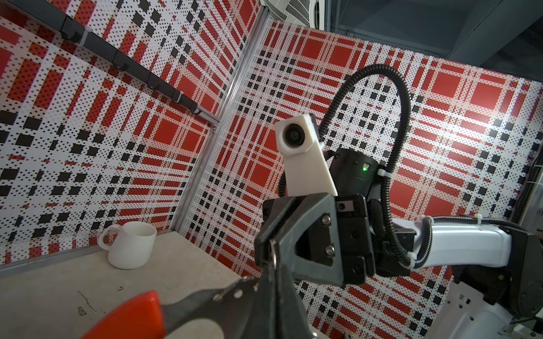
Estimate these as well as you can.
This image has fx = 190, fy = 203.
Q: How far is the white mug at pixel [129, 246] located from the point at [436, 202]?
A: approx. 89.2 cm
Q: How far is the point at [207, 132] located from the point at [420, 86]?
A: approx. 79.5 cm
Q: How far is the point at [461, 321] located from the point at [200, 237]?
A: approx. 80.2 cm
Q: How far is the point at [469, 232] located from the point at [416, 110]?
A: approx. 47.2 cm
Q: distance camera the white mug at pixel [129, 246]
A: approx. 48.3 cm
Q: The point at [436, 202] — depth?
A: approx. 60.0 cm
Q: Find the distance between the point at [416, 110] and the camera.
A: approx. 63.7 cm
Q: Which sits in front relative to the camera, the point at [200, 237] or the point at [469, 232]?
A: the point at [469, 232]
